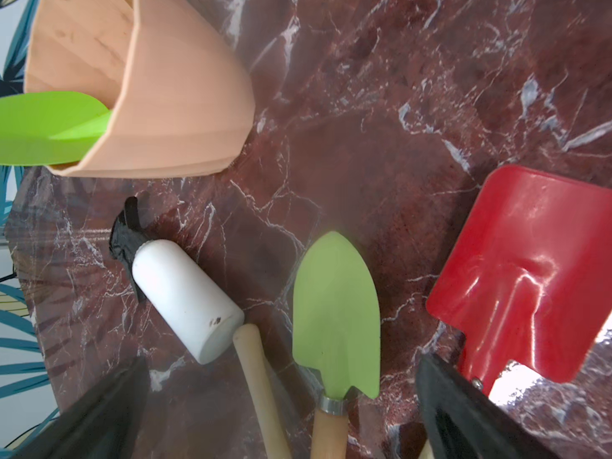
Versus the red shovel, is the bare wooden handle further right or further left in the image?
Left.
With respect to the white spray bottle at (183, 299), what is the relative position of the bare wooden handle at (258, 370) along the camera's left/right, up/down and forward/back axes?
6.2 cm right, then 4.6 cm down, then 1.4 cm back.
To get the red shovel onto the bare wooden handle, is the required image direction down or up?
Down.
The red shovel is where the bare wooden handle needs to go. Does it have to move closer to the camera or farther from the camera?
Closer.
